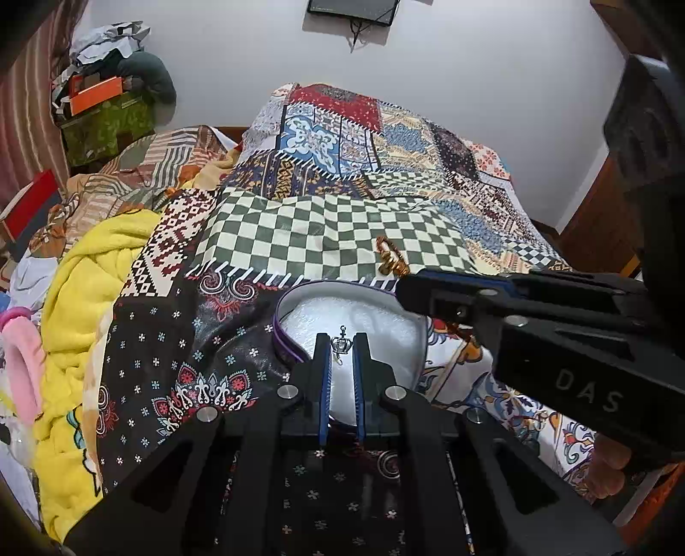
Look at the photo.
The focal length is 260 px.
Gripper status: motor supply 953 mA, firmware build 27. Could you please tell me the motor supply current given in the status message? The motor supply current is 953 mA.
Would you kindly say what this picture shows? A black gripper holds a small crown-shaped charm in front of an open, purple-rimmed container on a patchwork-covered surface.
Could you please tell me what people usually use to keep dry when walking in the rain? An umbrella or a raincoat
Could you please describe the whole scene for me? A surface that looks like a bed is covered with colourful patchwork fabric, with an open container and a gold-coloured trinket resting on it. A black gripper reaches in from the front holding a small charm, and another black device marked "DAS" is on the right. Yellow fabric and assorted belongings are piled along the left, with a pale wall behind.
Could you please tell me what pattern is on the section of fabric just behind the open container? A green and white checkerboard
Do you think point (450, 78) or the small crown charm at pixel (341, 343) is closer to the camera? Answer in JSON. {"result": "small crown charm at pixel (341, 343)"}
